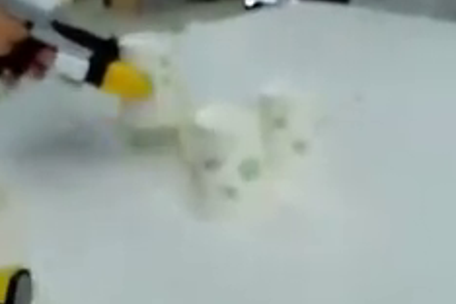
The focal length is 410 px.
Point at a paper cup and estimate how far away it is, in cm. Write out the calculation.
Pixel: (227, 158)
Edges: (215, 106), (236, 211)
Apparent size = √((236 - 215)² + (211 - 106)²) = 107 px
Actual size ≈ 8.6 cm
Distance from the camera = focal length · actual size / apparent size = 410 · 8.6 / 107 = 33.0 cm
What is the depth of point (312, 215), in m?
0.326
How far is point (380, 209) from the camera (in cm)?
32.7
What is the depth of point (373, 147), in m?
0.424
